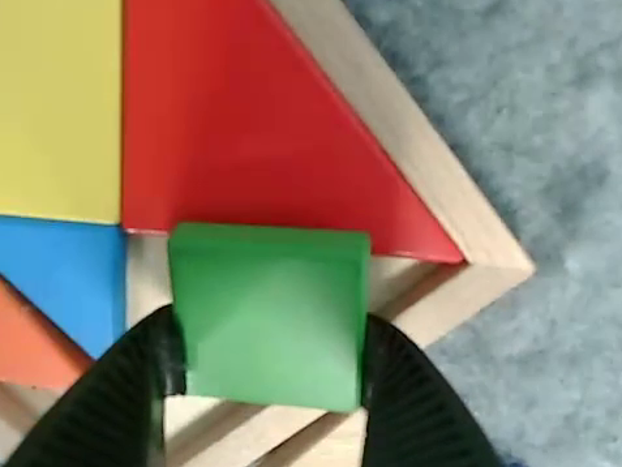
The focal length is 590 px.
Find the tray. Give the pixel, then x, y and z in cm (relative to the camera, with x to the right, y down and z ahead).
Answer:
[417,154], at (2.0, -1.5, 11.2)

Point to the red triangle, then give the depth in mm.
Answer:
(234, 101), 106 mm

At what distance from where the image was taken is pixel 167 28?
101 millimetres

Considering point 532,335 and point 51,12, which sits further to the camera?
point 532,335

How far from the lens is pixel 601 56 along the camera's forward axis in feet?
0.380

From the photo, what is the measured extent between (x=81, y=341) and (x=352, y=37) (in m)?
0.082

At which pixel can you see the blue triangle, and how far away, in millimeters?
[51,271], 116 millimeters

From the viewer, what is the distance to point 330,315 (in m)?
0.107

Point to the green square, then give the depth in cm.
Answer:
[269, 313], 10.8 cm

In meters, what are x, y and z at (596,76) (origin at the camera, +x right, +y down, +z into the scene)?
(0.056, -0.031, 0.117)

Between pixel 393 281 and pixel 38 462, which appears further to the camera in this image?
pixel 393 281

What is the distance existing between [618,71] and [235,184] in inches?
3.06

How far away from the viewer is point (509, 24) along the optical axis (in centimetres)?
11.3

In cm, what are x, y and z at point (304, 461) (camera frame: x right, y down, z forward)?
(-0.2, 5.1, 13.5)

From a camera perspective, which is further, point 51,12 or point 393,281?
point 393,281

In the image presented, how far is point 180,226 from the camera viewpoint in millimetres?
110

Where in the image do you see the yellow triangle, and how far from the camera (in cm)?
(12, 76), 10.2 cm

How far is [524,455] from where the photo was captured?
14.8 cm

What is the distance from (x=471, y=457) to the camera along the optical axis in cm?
8.6

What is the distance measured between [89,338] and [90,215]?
2.8cm

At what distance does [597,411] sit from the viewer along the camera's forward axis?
0.144m

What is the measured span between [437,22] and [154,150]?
59mm
